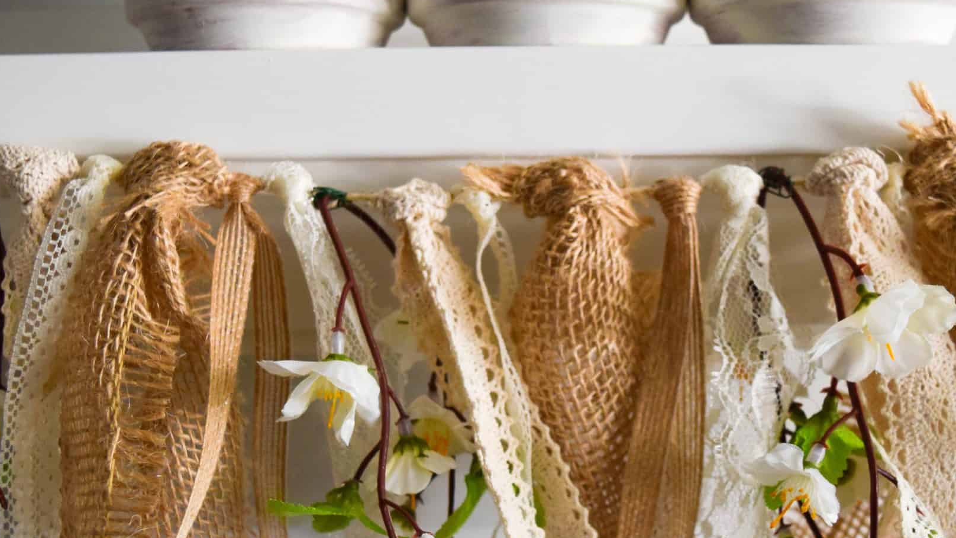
- Tell me the distance between the camera and the cream lace ribbon at [510, 480]. Report lengths in mm.
= 349
- Quick one: depth of the lace netting at [734, 524]? Report lengths in mm.
= 361
- Say whether the burlap tassel at [154, 457] is located less than 190 mm from the camera that shot this. Answer yes or no.
= No.
